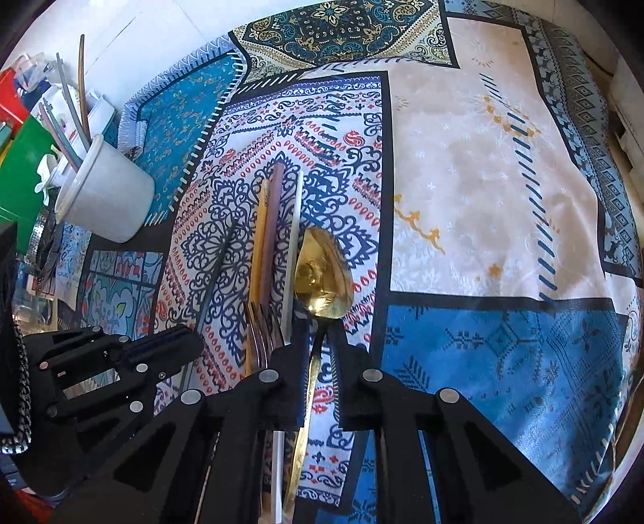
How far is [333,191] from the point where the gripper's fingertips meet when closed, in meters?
0.080

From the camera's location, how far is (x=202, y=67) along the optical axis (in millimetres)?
219

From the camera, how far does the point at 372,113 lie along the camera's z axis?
14.7cm

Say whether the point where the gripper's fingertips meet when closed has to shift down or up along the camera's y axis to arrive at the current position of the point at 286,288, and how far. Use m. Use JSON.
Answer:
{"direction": "up", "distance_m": 0.025}

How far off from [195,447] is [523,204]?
0.600ft

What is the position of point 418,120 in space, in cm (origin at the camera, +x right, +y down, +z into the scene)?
(6.9, -9.7, 13.5)

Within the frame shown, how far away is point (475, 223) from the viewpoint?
4.30 inches

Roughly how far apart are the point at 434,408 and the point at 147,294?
8.05 inches

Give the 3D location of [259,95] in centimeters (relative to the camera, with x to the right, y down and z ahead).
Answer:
(-5.4, -16.4, 19.4)

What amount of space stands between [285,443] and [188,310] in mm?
104

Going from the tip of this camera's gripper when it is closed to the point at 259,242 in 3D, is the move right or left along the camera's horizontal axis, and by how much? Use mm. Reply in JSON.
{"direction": "left", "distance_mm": 33}

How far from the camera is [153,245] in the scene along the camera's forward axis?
17.8cm

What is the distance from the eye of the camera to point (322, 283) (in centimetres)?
11.3

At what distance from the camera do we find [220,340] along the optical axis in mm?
136

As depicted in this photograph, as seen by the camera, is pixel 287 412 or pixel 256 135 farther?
pixel 256 135

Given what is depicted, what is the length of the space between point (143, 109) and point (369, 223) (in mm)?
404

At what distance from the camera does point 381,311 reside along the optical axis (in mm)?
114

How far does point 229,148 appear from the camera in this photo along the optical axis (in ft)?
0.591

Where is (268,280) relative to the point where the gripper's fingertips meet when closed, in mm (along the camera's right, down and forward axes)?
(-26, -29, 3)

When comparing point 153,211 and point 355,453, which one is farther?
point 153,211

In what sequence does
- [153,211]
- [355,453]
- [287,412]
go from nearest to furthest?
[287,412] < [355,453] < [153,211]

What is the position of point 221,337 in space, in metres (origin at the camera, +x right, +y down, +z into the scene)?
(-0.056, 0.042, 0.136)

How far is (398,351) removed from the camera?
0.107 m

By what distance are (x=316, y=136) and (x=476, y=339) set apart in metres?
0.157

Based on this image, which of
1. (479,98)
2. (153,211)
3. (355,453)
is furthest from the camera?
(153,211)

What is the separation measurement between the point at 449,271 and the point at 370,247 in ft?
0.136
